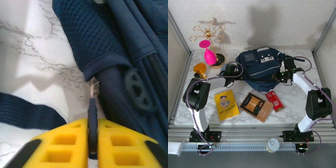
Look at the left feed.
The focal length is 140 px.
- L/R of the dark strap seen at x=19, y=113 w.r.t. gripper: left
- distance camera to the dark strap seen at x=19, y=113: 5 inches
